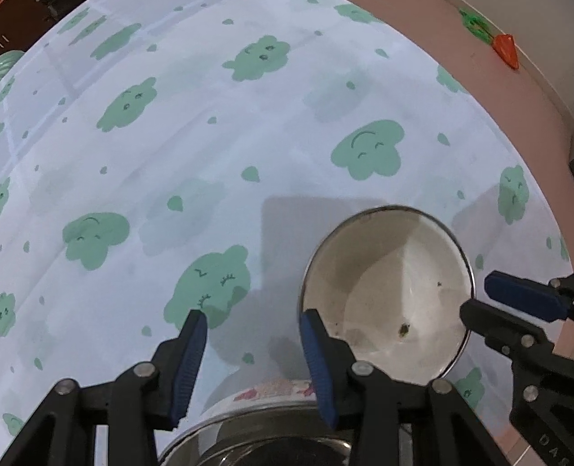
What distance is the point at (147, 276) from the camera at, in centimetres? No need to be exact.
18
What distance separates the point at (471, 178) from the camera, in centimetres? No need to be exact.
20
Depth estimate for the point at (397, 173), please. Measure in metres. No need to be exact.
0.19
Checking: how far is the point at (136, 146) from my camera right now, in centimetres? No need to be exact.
19
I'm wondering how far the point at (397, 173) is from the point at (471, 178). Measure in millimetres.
77
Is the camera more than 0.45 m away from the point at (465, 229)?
No.
